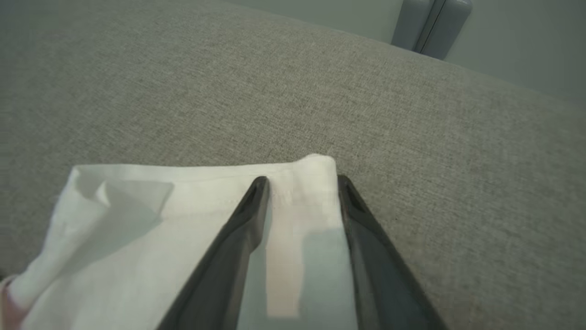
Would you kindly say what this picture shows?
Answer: Two dark gripper fingers are at a piece of white cloth lying on a grey, textured surface.
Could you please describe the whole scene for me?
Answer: A rumpled white cloth lies on a grey, woven-looking surface, with a pair of dark gripper fingers reaching in from the bottom of the view. Beyond the surface is a plain, pale greenish-grey area, with a grey object partly visible at the top edge. The lighting is rather dim, and the corners of the picture are darker.
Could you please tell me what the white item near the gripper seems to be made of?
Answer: Soft fabric
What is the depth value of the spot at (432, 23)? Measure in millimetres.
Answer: 350 mm
